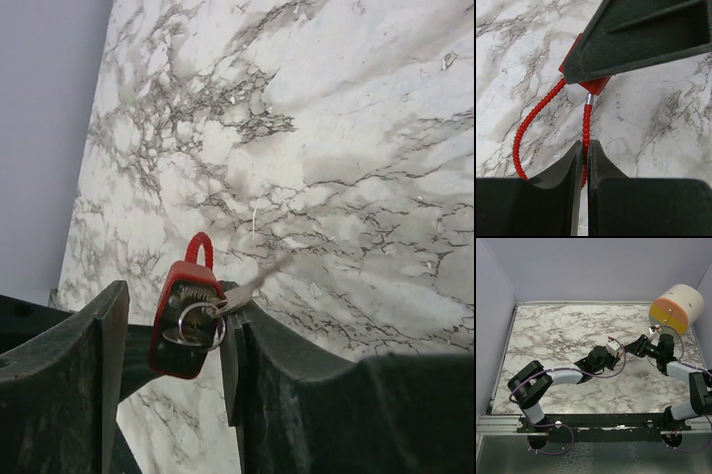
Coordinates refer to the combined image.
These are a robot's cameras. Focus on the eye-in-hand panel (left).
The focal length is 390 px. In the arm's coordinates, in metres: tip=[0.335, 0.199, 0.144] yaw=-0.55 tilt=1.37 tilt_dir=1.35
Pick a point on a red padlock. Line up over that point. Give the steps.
Red padlock: pixel (187, 318)
Where the gripper would land: (372, 307)
Gap right in the image ≈ 0.011 m (measured parallel to the ground, though from here the point appears left of the landing spot)
Gap up in the image ≈ -0.013 m
Image right, in the arm's axes = (cos(yaw), sin(yaw)) = (cos(-0.55), sin(-0.55)) = (0.853, -0.523)
Image up, in the arm's axes = (-sin(yaw), cos(yaw)) = (0.523, 0.853)
Move = gap right × image right + gap up × image up = 0.011 × (0.853, -0.523) + (-0.013) × (0.523, 0.853) = (0.003, -0.017) m
Target = tip + move = (0.335, 0.199) + (0.003, -0.017) = (0.338, 0.182) m
Distance to move = √(0.003² + (-0.017)²) = 0.017 m
Lined up before the move (within 0.02 m)? 0.017 < 0.02, so yes
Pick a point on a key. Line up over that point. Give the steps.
Key: pixel (240, 296)
Where the gripper would land: (372, 307)
Gap right in the image ≈ 0.034 m (measured parallel to the ground, though from here the point appears left of the landing spot)
Gap up in the image ≈ -0.008 m (measured parallel to the ground, though from here the point appears above the landing spot)
Image right, in the arm's axes = (cos(yaw), sin(yaw)) = (cos(-0.55), sin(-0.55)) = (0.853, -0.523)
Image up, in the arm's axes = (-sin(yaw), cos(yaw)) = (0.523, 0.853)
Move = gap right × image right + gap up × image up = 0.034 × (0.853, -0.523) + (-0.008) × (0.523, 0.853) = (0.025, -0.025) m
Target = tip + move = (0.335, 0.199) + (0.025, -0.025) = (0.360, 0.174) m
Distance to move = √(0.025² + (-0.025)²) = 0.035 m
Lined up before the move (within 0.02 m)? 0.035 ≥ 0.02, so no
